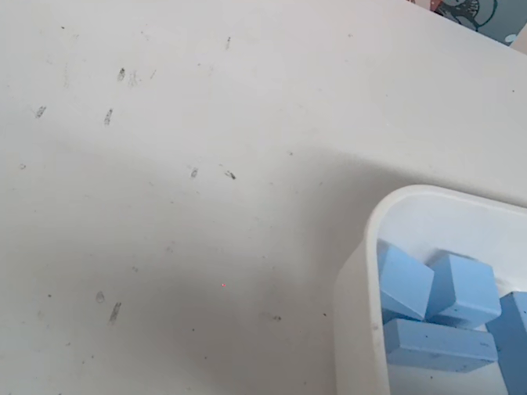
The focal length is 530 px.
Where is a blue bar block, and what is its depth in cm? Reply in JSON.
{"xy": [526, 356], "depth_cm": 30.1}
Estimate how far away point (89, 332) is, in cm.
26.0
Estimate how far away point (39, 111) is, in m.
0.318
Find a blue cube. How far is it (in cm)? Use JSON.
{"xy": [406, 278], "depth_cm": 29.4}
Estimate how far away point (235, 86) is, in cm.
37.8
